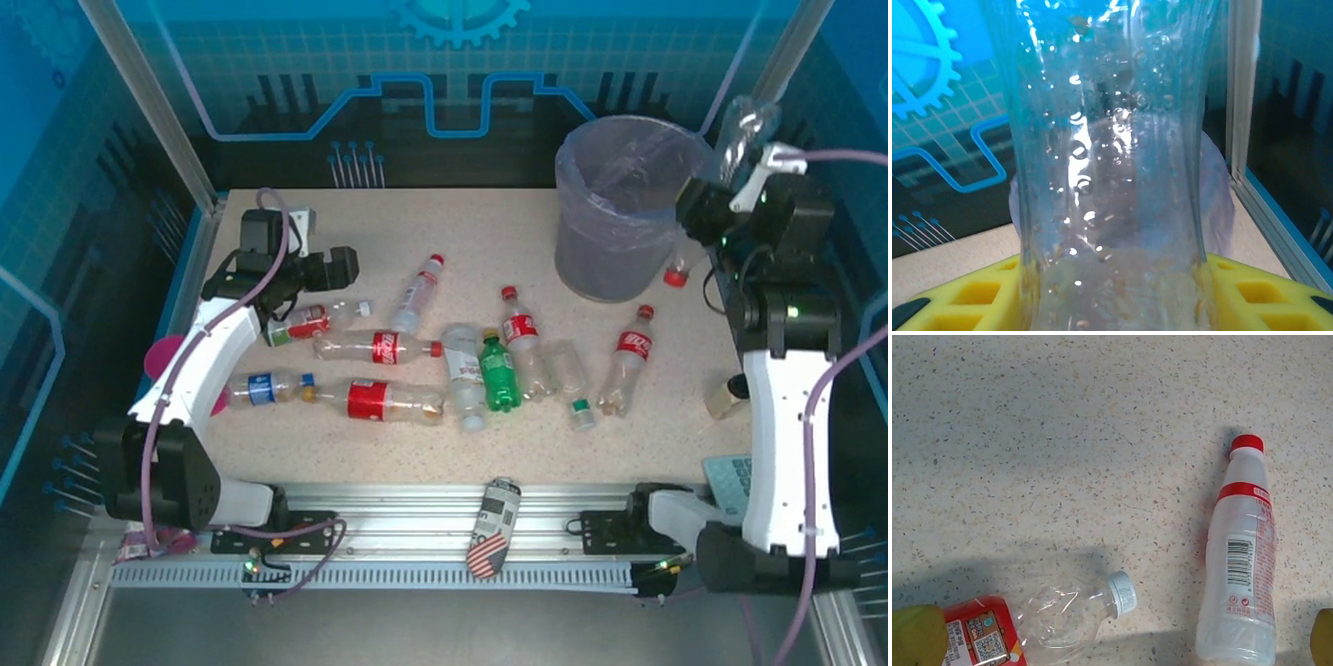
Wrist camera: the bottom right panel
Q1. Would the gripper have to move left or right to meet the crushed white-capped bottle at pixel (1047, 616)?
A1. Left!

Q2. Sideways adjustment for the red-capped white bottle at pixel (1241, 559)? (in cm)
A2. My estimate is 8.4 centimeters to the right.

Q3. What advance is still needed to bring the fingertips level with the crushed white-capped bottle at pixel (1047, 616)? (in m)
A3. Roughly 0.138 meters.

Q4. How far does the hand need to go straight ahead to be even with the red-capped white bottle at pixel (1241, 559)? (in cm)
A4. The red-capped white bottle at pixel (1241, 559): 15.5 centimeters.

